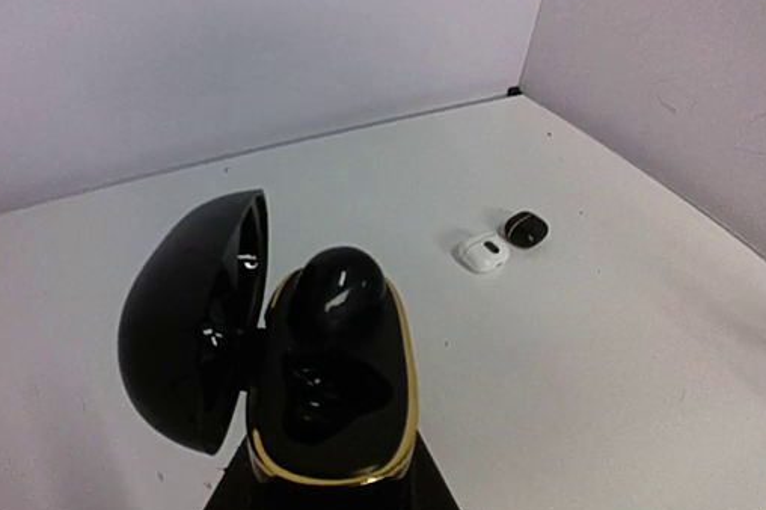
Tell me the width of the glossy black earbud at pixel (340, 287) in the real world. Answer in centimetres. Leave out the unit.
1.6

If I'm looking through this camera, how far away is the lid at pixel (192, 307)? Answer in centimetres. Leave out the unit.
7.2

